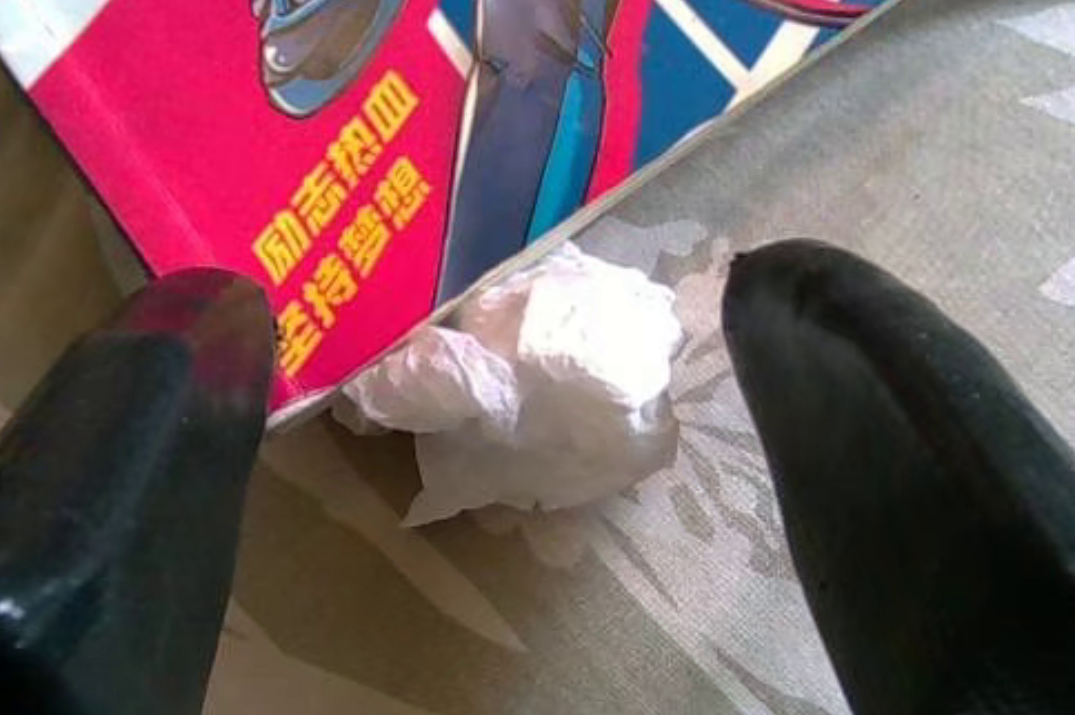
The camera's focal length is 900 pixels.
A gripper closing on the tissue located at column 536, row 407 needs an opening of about 3.7 cm.
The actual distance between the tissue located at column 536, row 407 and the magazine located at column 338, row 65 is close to 4.7 cm.
